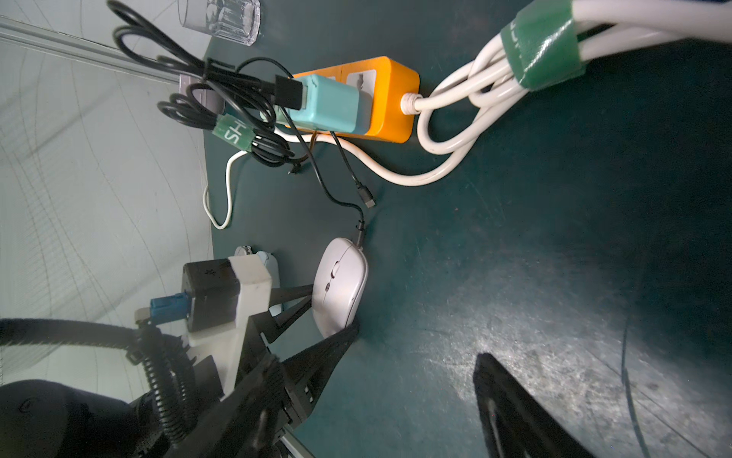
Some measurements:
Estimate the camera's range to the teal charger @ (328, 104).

16.1 centimeters

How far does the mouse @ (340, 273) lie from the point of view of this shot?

24.8 centimeters

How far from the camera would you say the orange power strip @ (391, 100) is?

17.9 centimeters

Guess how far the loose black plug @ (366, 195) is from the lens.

22.8 centimeters

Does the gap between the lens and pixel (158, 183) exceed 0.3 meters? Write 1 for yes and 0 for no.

1

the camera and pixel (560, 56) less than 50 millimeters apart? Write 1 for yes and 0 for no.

0

